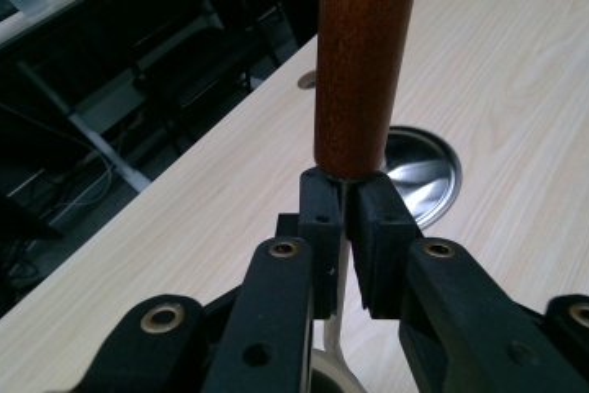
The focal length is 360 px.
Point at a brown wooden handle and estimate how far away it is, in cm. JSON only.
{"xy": [362, 36], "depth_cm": 7.6}
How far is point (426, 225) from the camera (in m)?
0.303
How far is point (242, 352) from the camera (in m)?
0.051
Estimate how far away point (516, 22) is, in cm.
44.0
